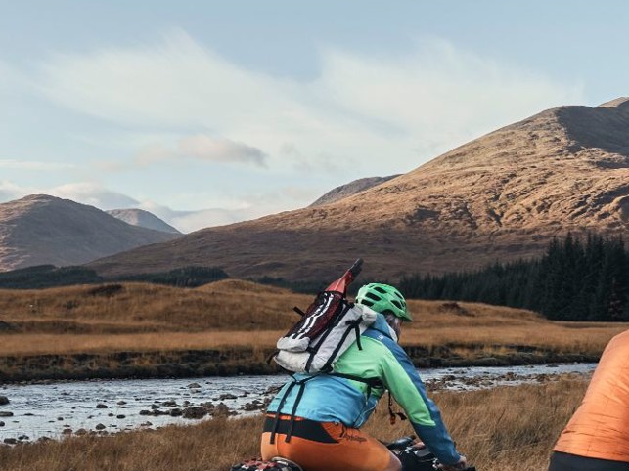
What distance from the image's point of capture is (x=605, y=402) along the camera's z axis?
459 centimetres

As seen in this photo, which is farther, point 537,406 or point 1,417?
point 1,417

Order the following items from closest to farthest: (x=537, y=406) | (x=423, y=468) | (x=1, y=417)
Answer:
(x=423, y=468), (x=537, y=406), (x=1, y=417)

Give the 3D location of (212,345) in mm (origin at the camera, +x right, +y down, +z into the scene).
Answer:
(-6438, 7298, 57608)

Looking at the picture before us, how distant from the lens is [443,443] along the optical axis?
242 inches

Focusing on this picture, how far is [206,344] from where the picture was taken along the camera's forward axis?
190ft

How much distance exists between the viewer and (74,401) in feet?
117

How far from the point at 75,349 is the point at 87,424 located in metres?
27.1

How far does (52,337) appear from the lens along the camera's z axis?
61722 millimetres

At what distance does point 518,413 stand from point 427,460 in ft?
43.4

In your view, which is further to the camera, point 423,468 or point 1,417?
point 1,417

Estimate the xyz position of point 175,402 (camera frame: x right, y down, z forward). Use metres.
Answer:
(-5.42, 6.72, 35.25)

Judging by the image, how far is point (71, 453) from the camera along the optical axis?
18260 millimetres

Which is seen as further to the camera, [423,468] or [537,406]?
[537,406]

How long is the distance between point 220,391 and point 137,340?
2100 cm

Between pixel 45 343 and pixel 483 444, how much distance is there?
46.1 meters

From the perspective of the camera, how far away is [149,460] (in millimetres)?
16855

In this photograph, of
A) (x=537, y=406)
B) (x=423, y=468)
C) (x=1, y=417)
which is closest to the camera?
(x=423, y=468)

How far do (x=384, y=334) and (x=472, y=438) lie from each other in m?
10.6

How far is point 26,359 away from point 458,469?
154ft

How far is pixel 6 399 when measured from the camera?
35643 millimetres

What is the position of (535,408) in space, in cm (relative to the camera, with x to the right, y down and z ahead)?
(506, 399, 1960)

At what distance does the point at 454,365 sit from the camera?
54471mm
